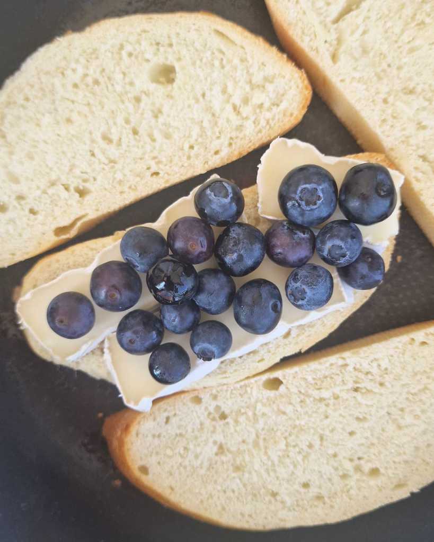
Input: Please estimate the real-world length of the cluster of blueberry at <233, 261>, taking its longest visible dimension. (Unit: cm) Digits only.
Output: 10.6
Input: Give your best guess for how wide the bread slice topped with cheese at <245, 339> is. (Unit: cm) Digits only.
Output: 5.9
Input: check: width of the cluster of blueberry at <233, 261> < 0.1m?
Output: yes
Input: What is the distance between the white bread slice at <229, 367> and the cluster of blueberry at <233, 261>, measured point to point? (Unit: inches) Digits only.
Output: 1.9
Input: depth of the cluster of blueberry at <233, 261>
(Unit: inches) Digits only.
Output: 6.4
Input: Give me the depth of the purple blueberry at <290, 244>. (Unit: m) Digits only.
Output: 0.165
